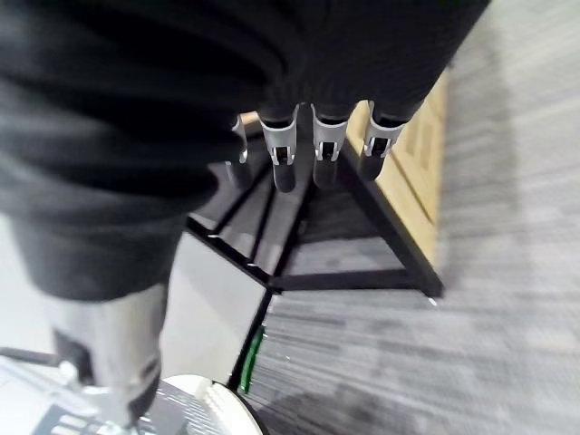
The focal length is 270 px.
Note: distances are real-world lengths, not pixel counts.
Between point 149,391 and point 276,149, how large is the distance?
0.149 meters

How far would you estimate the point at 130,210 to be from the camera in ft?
0.207

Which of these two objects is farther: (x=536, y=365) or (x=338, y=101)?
(x=536, y=365)

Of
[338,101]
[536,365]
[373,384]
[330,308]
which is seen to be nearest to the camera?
[338,101]

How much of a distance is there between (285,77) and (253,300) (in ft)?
3.713

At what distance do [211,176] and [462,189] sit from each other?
3.183 ft

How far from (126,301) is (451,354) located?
28.86 inches

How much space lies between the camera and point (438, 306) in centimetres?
69.6

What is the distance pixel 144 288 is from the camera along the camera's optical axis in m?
0.084

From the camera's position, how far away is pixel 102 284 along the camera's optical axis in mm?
75

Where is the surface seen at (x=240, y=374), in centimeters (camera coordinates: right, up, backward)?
(-15.7, -54.5, -101.8)

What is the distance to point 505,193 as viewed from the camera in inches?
29.71

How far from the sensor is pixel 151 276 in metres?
0.082

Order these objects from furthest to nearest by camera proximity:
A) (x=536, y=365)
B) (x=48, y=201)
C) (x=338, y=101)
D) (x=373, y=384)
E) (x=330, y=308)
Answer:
(x=330, y=308) → (x=373, y=384) → (x=536, y=365) → (x=338, y=101) → (x=48, y=201)

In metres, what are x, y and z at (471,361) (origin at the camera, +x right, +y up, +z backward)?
(0.406, -0.286, -0.586)

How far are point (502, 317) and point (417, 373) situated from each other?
0.224 metres

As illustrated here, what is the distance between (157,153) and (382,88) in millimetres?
63

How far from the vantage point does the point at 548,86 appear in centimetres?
84.3

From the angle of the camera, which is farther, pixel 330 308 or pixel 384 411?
pixel 330 308

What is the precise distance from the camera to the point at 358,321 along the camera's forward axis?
0.815 metres

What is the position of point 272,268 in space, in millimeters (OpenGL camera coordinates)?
(-46, -178, -1204)

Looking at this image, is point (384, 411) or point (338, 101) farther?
point (384, 411)

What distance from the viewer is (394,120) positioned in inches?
4.51
